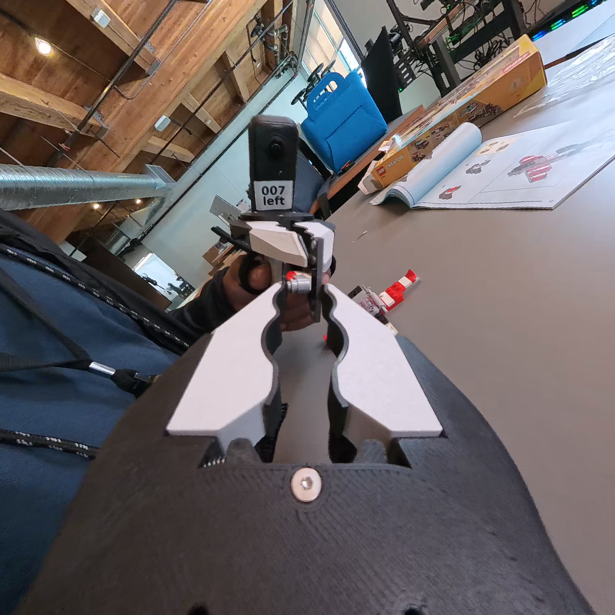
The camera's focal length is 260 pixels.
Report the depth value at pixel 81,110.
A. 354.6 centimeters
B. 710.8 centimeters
A
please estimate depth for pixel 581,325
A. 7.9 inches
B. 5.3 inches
B
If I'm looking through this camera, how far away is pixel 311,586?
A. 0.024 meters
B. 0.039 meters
B
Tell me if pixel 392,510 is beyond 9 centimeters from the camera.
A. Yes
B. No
B
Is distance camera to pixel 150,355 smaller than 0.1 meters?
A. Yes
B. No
B
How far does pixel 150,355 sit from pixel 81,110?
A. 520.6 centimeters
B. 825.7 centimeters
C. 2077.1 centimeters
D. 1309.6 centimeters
A
